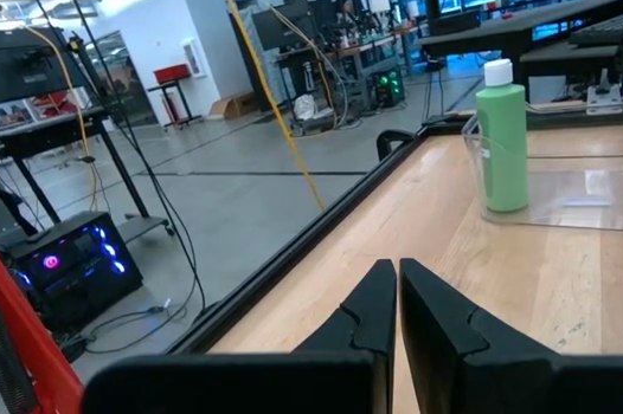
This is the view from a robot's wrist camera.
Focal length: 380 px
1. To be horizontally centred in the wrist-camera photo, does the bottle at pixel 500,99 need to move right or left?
Left.
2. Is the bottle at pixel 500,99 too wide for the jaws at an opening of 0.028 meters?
Yes.
